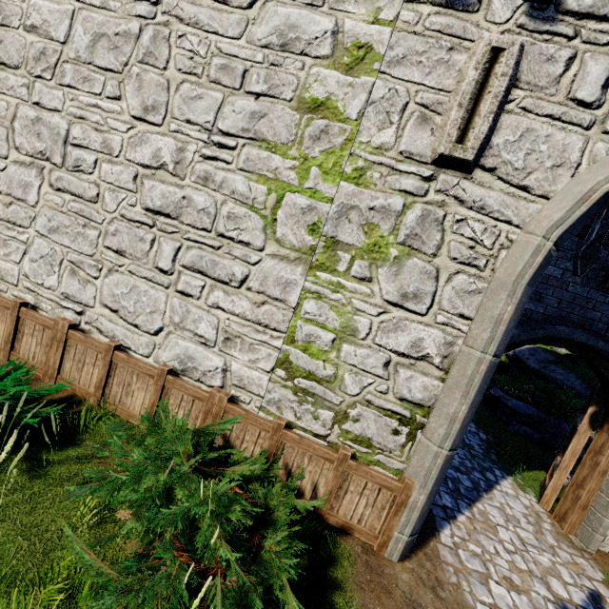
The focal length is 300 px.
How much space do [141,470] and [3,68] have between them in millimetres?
7072

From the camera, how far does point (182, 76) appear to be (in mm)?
4562

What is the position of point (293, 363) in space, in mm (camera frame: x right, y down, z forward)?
(-162, 880, 4508)

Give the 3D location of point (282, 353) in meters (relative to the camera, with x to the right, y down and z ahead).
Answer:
(-0.33, 0.73, 4.53)

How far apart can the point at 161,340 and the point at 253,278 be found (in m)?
1.90

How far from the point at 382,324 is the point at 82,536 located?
414 cm

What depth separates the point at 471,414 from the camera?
393cm

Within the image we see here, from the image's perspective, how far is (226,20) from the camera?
4.36 metres

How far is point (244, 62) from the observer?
4352mm

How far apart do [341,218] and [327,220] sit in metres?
0.19

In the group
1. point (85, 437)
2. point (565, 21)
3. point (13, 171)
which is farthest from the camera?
point (13, 171)

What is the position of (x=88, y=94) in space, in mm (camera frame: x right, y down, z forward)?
(-3481, -3389, 4918)

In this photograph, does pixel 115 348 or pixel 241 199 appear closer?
pixel 241 199

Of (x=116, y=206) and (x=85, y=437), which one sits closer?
(x=85, y=437)

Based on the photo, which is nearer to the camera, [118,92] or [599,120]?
[599,120]

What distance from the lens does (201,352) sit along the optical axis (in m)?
4.85

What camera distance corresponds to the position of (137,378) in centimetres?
493

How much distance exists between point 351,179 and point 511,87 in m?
2.11

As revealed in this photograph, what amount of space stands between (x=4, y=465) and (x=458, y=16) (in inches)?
303

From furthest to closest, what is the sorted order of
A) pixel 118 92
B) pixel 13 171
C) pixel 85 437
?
pixel 13 171 → pixel 118 92 → pixel 85 437

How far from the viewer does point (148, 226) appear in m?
4.87

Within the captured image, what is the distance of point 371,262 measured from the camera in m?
4.16

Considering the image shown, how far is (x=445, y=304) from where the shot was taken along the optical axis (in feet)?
13.1
